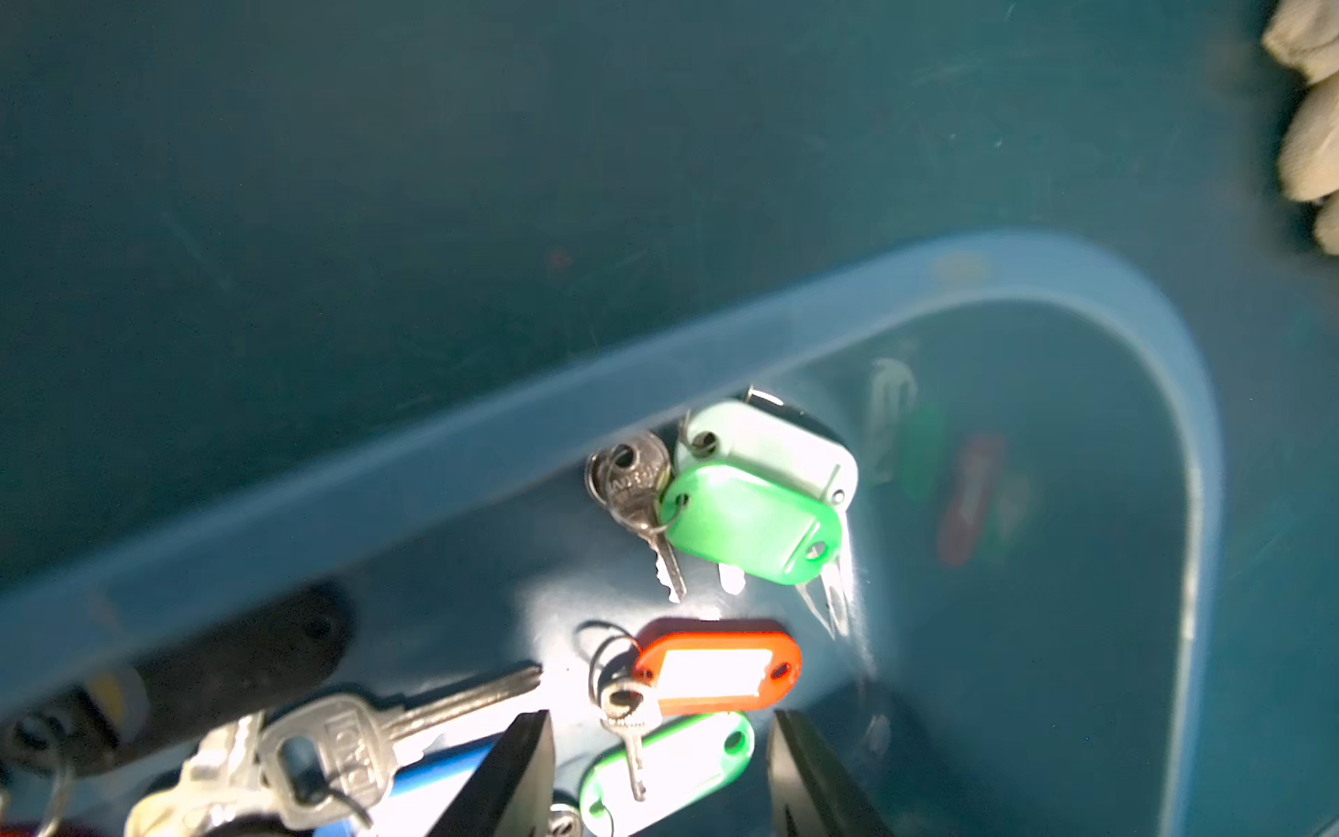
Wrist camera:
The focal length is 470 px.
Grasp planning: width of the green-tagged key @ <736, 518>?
2.0 cm
